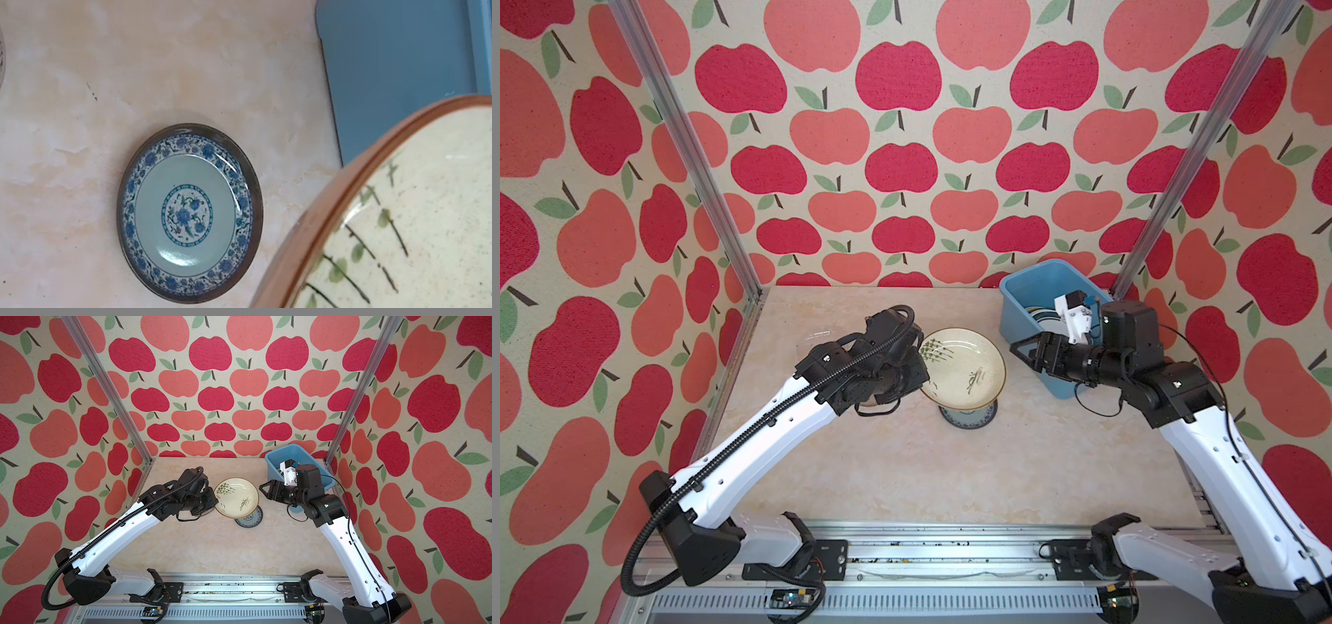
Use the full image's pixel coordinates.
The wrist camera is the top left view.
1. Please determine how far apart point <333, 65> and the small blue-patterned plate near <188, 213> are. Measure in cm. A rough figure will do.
I get 24 centimetres.
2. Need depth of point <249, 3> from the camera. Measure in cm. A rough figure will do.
About 45 centimetres from the camera.
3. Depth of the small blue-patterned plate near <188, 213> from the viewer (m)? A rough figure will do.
That's 0.38 metres.
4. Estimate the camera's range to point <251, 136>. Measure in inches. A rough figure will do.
I'd say 17 inches.
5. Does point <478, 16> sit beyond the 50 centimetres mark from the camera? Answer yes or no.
no
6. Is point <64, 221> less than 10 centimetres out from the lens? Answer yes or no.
no
